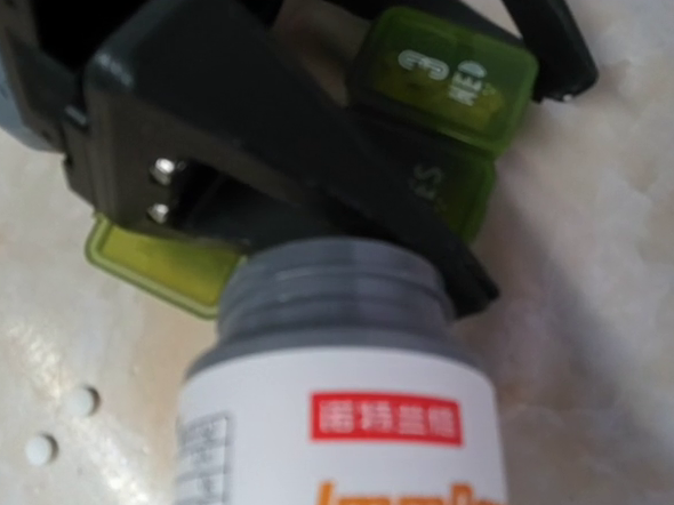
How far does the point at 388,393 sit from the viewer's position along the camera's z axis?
0.069 m

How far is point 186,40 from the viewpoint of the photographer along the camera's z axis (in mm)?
72

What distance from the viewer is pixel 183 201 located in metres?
0.117

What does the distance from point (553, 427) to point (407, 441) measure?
83mm

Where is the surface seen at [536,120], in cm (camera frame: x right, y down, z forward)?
(5.4, -3.6, 15.2)

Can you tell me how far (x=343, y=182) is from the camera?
8.8 cm

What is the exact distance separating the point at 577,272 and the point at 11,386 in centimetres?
15.8

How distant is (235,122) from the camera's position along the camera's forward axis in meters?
0.078

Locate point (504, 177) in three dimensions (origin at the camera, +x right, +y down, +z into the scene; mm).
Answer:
(44, -20, 149)

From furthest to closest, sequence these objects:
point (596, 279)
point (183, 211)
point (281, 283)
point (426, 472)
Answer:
point (596, 279) > point (183, 211) > point (281, 283) > point (426, 472)

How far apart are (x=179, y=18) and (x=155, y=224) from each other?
2.18 inches

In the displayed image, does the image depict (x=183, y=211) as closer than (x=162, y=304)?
Yes

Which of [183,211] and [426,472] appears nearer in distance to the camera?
[426,472]

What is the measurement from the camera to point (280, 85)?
82 millimetres

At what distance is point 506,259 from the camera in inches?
5.68

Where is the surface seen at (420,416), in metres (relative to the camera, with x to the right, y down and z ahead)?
(0.010, 0.020, 0.069)

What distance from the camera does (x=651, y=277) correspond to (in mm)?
139

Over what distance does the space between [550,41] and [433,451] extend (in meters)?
0.109

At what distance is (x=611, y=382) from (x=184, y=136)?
11.6cm

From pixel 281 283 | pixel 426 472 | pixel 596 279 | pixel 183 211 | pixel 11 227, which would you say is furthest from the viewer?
pixel 11 227

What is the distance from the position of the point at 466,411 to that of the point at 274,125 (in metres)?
0.047

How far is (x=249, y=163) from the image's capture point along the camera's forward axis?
83mm

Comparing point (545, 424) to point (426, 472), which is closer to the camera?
point (426, 472)
